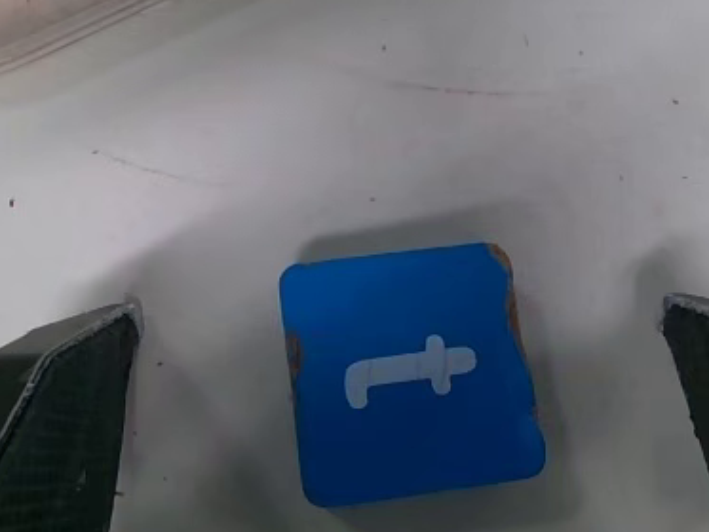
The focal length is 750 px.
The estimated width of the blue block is 2.9 centimeters.
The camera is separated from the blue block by 9.3 centimeters.
